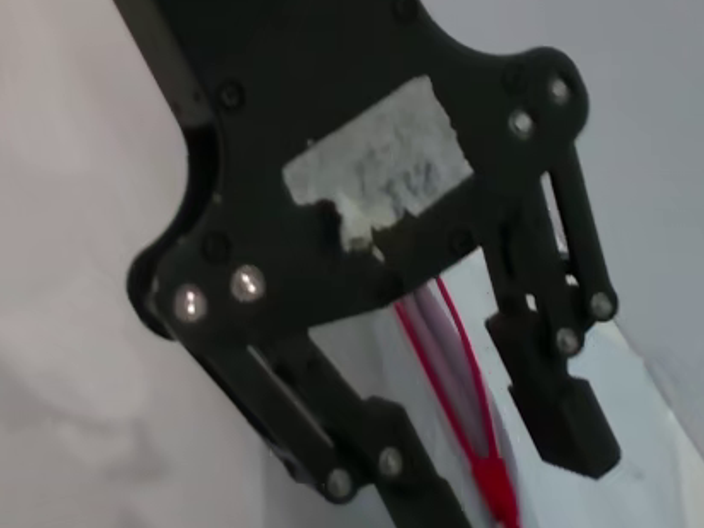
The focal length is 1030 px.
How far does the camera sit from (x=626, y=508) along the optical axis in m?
0.416

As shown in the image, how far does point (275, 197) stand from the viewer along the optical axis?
151mm

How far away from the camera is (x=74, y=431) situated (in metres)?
0.299

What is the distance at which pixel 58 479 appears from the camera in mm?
289

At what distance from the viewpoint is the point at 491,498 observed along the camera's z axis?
1.238 ft

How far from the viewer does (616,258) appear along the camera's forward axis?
469 mm

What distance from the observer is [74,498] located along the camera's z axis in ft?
0.943

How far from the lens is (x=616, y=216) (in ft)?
1.526

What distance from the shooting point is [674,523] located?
42.4 cm
